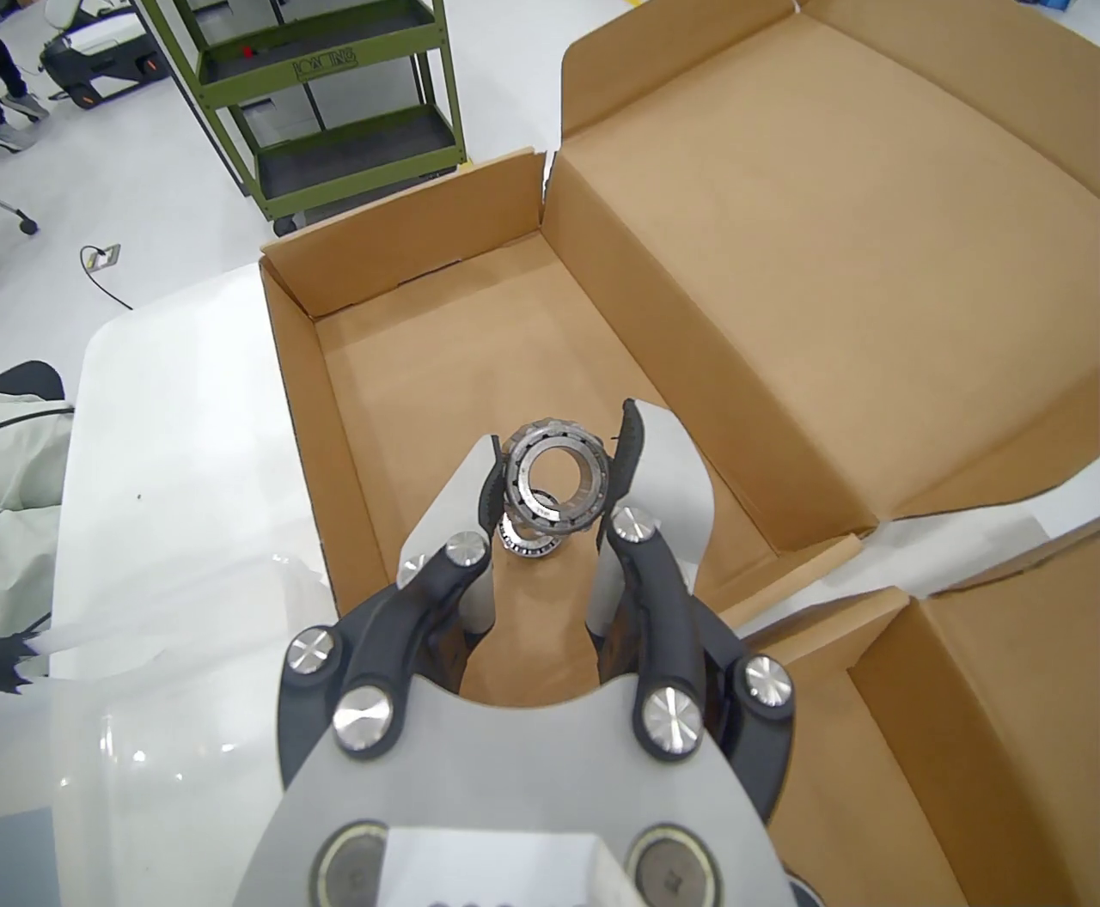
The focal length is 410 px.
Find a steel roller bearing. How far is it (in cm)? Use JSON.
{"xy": [574, 514], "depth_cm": 12.0}
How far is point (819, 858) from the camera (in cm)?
15.6
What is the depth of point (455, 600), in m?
0.08
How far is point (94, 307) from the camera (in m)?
1.23
